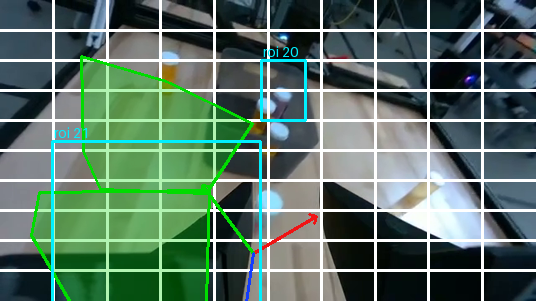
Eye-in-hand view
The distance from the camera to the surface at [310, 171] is 16.4 inches.
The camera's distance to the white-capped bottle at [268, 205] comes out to 10.6 inches.
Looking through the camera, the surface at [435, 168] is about 21.3 inches away.
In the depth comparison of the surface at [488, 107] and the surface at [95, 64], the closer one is the surface at [95, 64].
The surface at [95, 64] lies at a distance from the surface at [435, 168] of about 25.3 inches.
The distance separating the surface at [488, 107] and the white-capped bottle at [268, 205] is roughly 163.0 inches.
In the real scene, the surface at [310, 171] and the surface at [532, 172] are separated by 137.0 inches, point to point.
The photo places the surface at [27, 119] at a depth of 12.3 inches.
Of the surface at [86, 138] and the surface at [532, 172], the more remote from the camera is the surface at [532, 172].
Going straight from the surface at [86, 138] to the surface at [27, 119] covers 2.6 inches.
